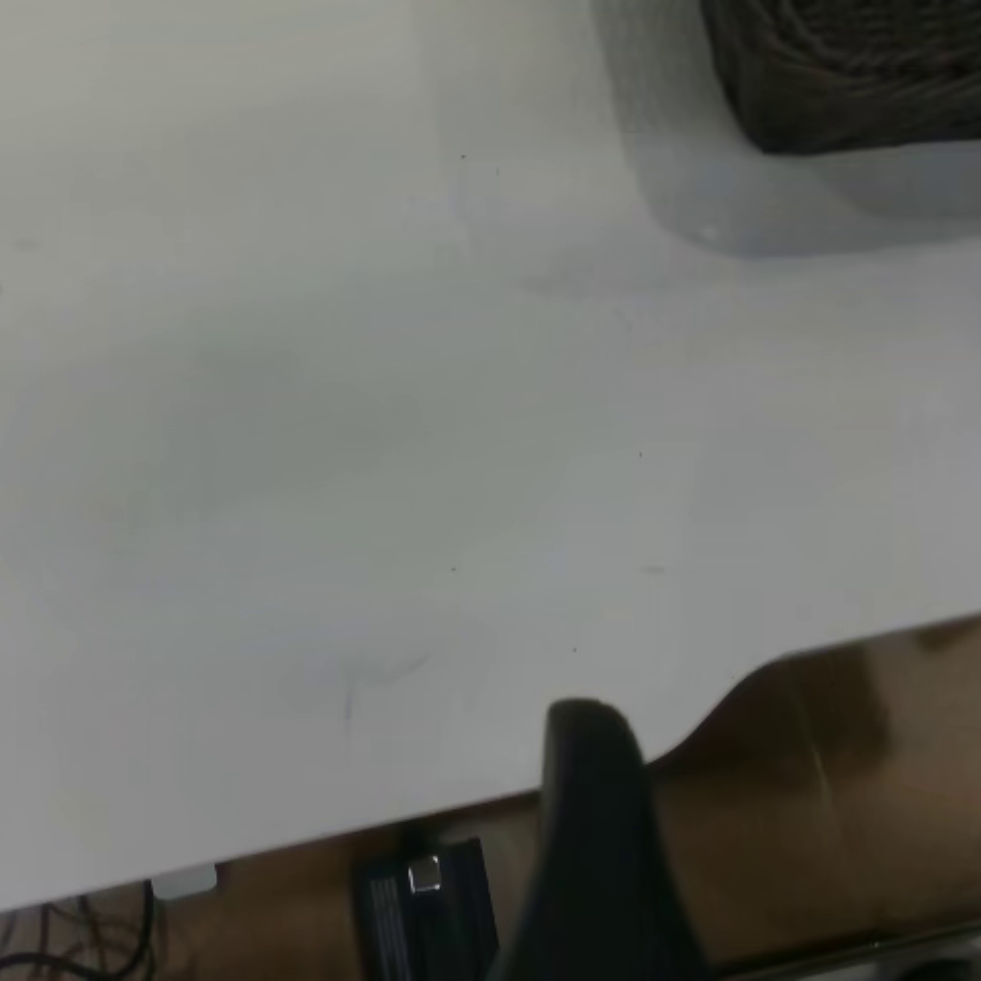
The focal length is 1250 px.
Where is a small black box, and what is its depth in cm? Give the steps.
Position in the image: (422, 908)
Edge pixels: (358, 930), (491, 906)
Size in pixels = sqrt((491 - 358)**2 + (930 - 906)**2) = 135 px
Real size ~ 11.8 cm
Distance = focal length * real size / size in pixels = 1250 * 11.8 / 135 = 109.3 cm
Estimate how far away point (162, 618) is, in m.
0.416
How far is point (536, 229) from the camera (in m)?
0.454
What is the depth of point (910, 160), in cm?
46.1
